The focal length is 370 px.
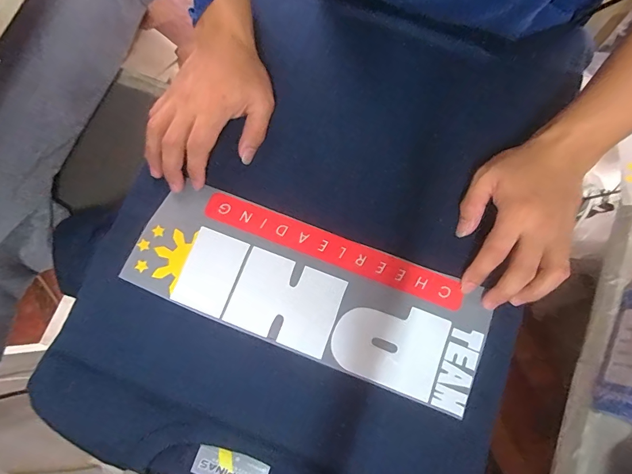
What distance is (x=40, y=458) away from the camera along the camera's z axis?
762 millimetres

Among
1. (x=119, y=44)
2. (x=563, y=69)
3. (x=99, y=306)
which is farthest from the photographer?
(x=119, y=44)

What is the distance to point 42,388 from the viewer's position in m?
0.351

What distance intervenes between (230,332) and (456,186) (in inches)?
10.59

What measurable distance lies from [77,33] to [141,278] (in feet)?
1.019

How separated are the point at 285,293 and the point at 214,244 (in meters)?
0.084

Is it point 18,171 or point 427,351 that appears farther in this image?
point 18,171

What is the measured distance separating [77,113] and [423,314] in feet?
1.556

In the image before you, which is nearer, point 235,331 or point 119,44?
point 235,331

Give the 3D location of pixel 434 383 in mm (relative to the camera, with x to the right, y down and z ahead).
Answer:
(107, 133, 337)

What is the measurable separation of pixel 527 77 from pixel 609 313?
321 mm

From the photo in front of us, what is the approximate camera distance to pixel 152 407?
0.344m

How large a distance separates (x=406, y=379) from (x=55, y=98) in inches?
19.41

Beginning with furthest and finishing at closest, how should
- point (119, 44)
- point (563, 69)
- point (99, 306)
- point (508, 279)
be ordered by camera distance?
point (119, 44) > point (563, 69) > point (99, 306) > point (508, 279)

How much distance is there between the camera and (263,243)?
0.366 metres

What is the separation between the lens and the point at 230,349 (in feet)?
1.151

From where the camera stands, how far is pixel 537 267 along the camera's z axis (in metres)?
0.319

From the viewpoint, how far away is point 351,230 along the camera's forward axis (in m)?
0.398

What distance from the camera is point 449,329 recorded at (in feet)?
1.131

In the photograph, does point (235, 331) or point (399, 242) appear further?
point (399, 242)

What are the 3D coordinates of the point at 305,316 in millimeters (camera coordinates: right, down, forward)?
(-10, 74, 351)

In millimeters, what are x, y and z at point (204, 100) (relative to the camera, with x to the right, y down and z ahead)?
(-103, -126, 346)

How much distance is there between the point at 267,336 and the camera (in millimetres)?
346
